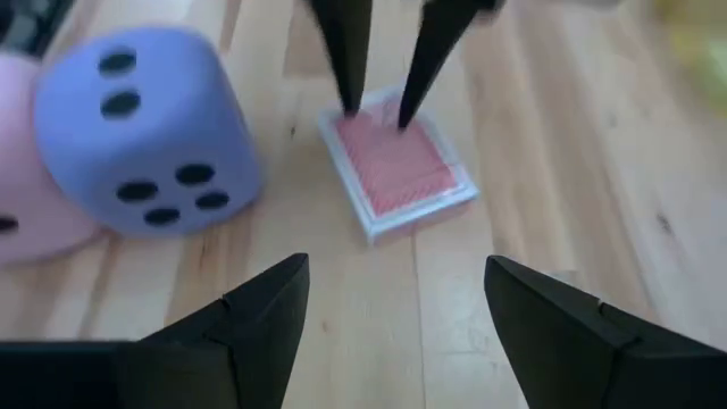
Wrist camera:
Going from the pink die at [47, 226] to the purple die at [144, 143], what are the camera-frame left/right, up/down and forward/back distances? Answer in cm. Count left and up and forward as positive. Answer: -6.9, 3.6, -3.2
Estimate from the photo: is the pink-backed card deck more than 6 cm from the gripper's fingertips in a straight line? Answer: Yes.
